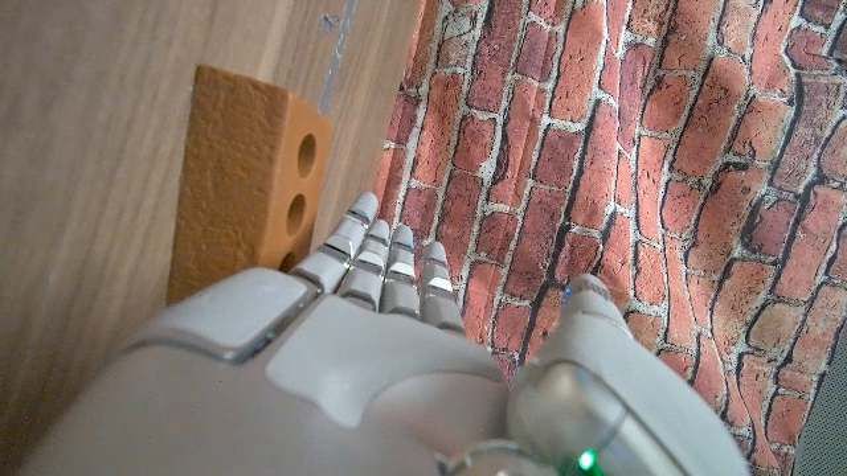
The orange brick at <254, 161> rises 3.9 cm from the work surface.
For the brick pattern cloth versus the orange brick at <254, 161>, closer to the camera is the orange brick.
